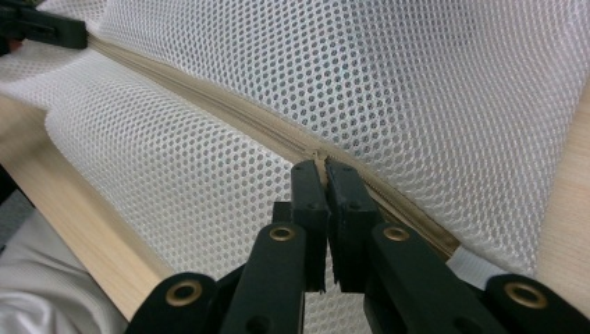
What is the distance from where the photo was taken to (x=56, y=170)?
0.288m

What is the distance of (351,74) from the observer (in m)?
0.123

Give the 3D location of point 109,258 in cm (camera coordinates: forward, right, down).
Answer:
(21.5, -13.3, 6.6)

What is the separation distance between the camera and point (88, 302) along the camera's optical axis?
297 millimetres

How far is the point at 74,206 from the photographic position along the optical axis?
255 millimetres

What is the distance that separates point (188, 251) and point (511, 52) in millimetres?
192

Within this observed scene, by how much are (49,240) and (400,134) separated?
411mm

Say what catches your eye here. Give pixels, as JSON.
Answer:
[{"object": "zipper", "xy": [230, 116]}]

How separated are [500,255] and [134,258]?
21.2 cm

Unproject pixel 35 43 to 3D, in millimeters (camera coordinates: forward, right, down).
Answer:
(244, -210, -100)

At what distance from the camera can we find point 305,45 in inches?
5.40

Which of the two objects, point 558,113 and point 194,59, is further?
point 194,59

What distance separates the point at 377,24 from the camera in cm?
14.2

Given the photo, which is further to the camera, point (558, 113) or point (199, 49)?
point (199, 49)

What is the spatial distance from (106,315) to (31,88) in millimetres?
214

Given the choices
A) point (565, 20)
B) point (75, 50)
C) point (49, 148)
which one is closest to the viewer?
point (565, 20)

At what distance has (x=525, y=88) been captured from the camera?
14.6cm

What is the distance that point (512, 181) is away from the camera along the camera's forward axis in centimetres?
11.6
